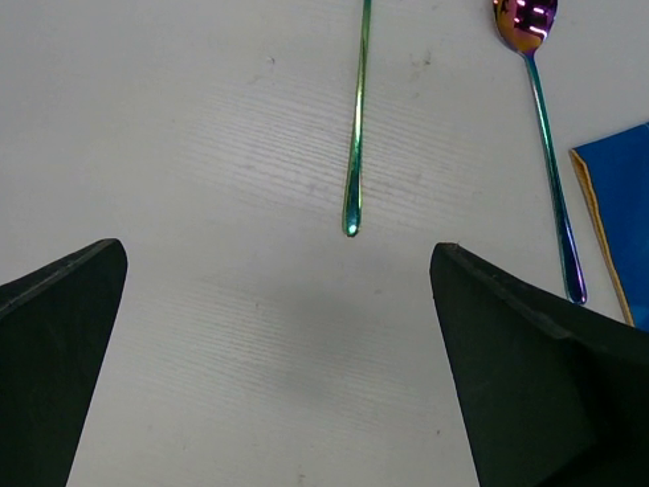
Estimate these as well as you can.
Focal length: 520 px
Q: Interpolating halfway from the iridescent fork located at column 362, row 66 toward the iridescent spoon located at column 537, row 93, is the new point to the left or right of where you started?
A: right
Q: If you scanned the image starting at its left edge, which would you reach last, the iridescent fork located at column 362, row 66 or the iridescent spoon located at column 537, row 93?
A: the iridescent spoon
